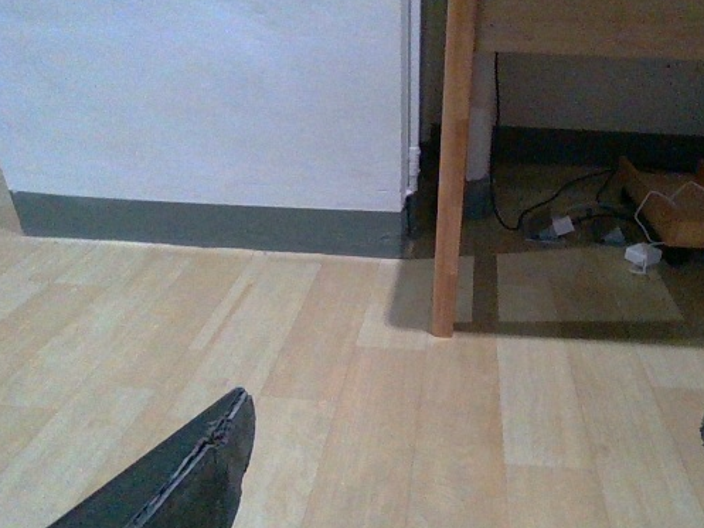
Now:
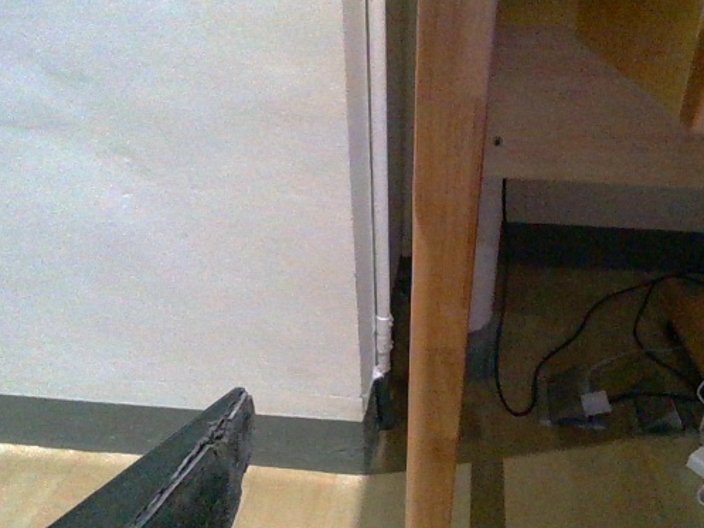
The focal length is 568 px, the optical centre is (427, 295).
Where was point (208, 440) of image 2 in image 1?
on the gripper
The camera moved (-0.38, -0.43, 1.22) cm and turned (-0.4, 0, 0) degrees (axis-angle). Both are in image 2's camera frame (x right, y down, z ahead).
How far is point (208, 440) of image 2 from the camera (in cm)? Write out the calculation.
Same point in image 1: it moves with the camera, so can't triangulate
Depth ≈ 8.4 cm
